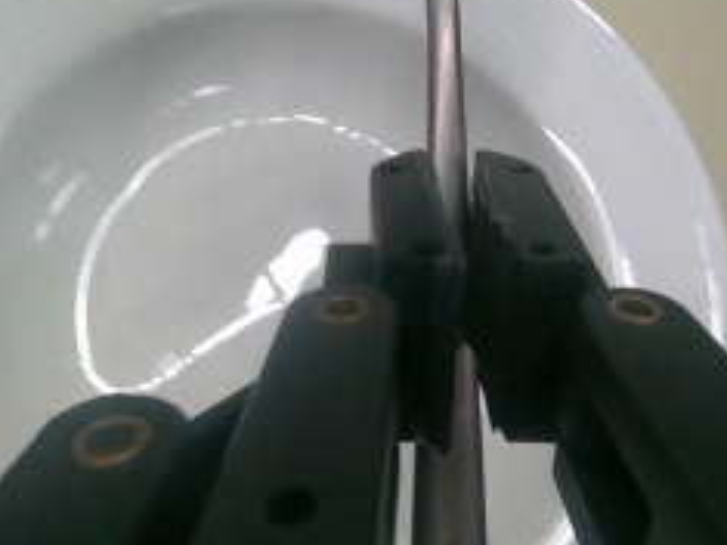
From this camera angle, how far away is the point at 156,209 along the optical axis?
17.6cm

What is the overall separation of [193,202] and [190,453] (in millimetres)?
121

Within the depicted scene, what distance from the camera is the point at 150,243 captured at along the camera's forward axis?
17.4cm

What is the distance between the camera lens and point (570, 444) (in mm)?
81

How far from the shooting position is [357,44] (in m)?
0.180

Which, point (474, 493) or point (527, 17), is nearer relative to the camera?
point (474, 493)

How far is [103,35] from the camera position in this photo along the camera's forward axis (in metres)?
0.166

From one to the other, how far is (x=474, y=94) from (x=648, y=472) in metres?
0.137

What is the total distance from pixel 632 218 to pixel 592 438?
0.105 meters

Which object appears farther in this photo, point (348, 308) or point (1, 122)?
point (1, 122)

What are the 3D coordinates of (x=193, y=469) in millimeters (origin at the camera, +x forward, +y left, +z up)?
(65, 16, -19)

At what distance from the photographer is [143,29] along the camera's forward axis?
16.9 cm

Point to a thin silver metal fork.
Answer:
(450, 75)

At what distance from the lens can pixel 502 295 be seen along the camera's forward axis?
3.40 inches

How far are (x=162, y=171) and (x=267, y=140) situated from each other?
0.028 m

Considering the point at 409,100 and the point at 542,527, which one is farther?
the point at 409,100

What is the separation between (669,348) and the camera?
71mm

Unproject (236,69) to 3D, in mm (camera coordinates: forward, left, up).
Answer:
(180, 33, 53)
